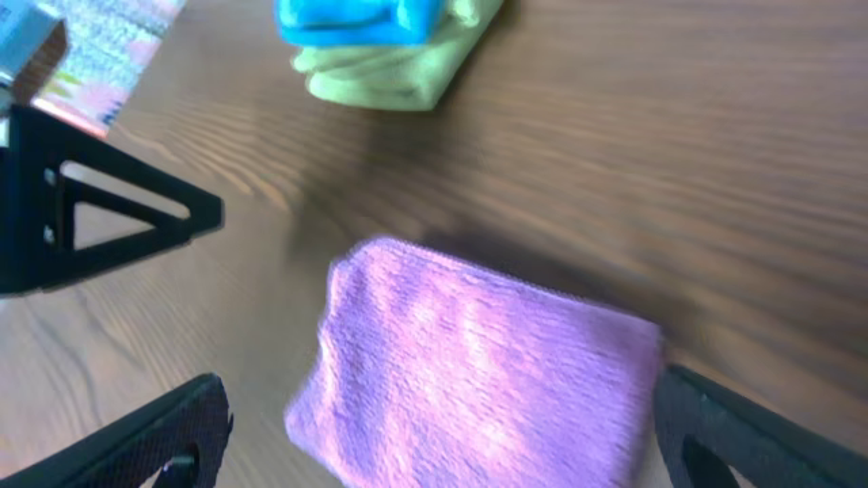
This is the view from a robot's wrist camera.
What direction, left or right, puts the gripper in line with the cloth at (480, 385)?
right
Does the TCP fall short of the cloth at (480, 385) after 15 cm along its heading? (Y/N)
N
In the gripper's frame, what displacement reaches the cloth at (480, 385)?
right 2.1 cm, down 5.9 cm, forward 7.0 cm
